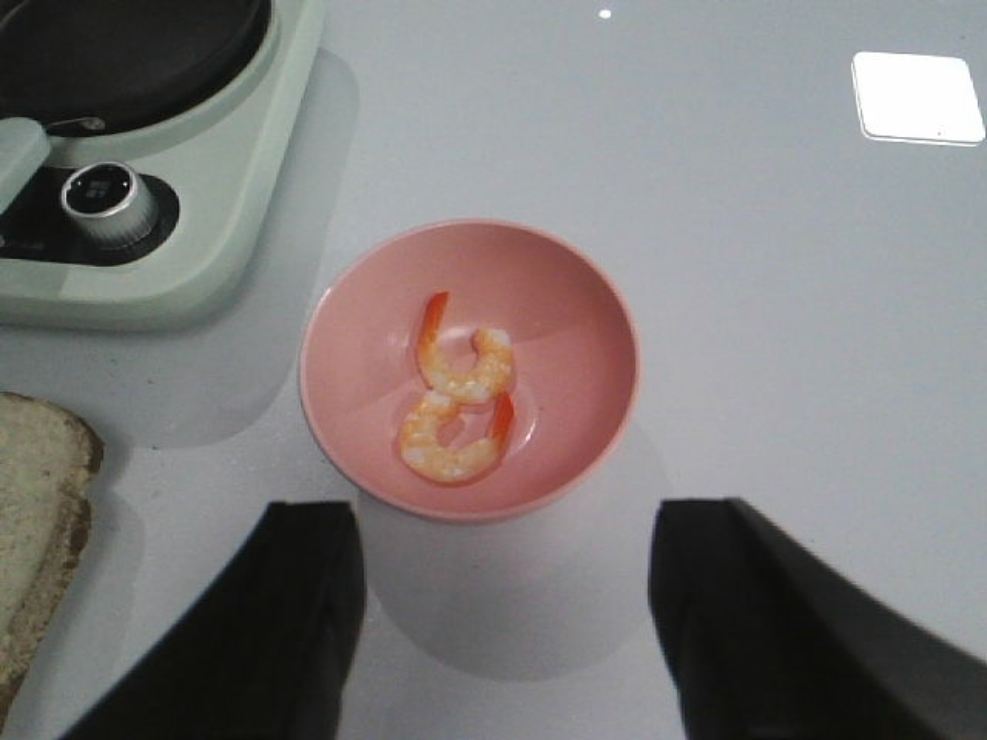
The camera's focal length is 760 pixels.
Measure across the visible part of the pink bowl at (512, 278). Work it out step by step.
Real size ≈ 13.3 cm
Opposite edges: (299, 370), (637, 370)
Size in pixels = 637 - 299 = 338 px
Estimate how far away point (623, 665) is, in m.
0.301
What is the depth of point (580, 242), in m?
0.404
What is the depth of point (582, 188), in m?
0.422
